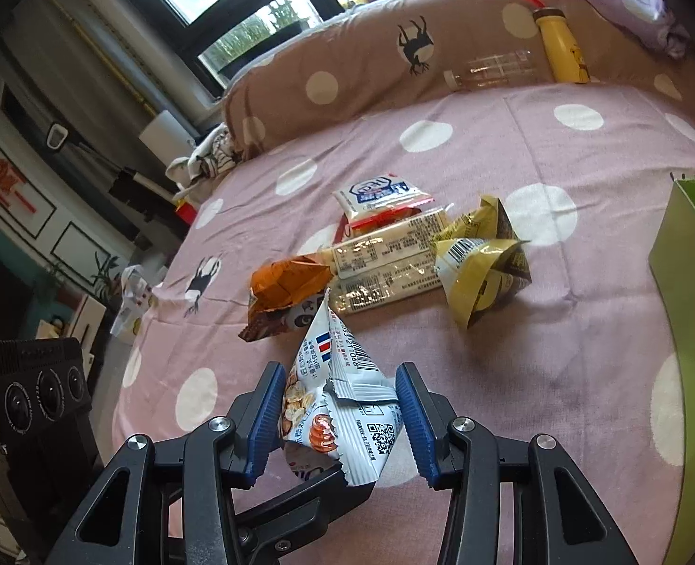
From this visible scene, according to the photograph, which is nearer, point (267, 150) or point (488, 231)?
point (488, 231)

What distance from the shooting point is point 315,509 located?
0.067m

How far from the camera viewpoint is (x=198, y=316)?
0.315 m

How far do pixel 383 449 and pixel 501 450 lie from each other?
0.041 m

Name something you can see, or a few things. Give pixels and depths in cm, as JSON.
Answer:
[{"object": "white snack packet", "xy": [344, 424], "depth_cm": 8.9}]

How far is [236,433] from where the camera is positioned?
73 mm

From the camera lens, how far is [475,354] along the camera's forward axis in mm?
158

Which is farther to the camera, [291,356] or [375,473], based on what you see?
[291,356]

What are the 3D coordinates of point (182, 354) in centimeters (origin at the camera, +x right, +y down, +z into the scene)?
(-19.2, 8.3, 29.2)

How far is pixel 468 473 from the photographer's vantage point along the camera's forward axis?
5.6cm

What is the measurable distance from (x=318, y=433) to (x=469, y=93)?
457 millimetres

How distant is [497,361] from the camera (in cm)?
14.8

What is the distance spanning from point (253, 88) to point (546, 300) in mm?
631

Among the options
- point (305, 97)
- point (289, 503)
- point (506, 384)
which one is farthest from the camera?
point (305, 97)

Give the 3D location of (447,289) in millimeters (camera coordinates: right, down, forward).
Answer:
(55, 4, 154)

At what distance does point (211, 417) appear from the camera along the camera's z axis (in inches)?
8.77

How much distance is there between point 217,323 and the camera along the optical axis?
0.959ft

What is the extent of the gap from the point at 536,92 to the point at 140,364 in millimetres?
674
